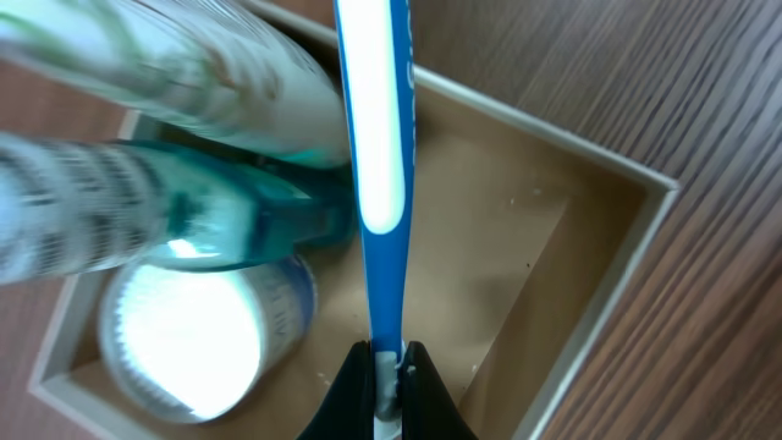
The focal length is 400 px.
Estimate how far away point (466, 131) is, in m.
0.228
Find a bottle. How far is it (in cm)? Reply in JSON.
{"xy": [120, 202], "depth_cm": 9.1}
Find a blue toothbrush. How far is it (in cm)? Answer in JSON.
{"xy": [373, 20], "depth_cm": 6.3}
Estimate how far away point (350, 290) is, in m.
0.245
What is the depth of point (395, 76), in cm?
6.7
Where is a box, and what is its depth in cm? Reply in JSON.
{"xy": [539, 212], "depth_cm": 22.4}
